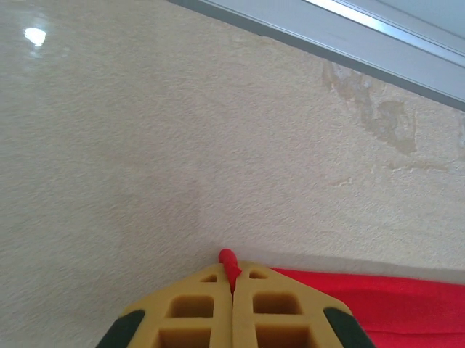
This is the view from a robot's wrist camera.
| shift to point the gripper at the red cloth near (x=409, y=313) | 0.073 m right, then 0.031 m down |
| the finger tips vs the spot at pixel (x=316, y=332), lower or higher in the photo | higher |
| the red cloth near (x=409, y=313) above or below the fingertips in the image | below |
